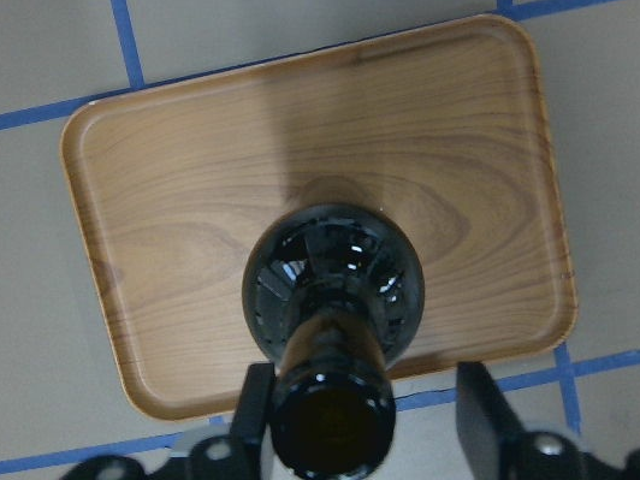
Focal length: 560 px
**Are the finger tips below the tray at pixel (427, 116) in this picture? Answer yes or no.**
Yes

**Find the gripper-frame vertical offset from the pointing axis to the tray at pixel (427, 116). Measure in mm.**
up by 86

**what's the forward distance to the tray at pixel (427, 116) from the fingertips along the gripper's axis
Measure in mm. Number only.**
210

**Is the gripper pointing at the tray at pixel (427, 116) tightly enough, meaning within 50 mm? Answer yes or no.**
No

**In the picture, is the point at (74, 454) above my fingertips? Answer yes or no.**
No

